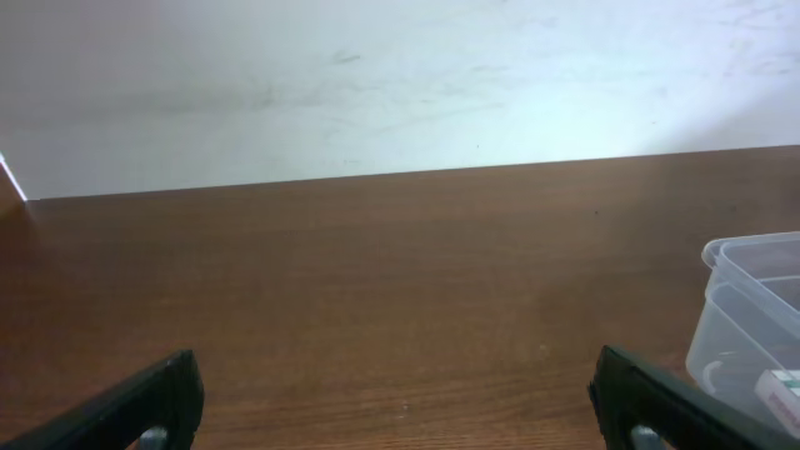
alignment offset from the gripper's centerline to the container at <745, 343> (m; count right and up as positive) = [+0.215, -0.104]
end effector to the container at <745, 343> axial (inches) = 4.8
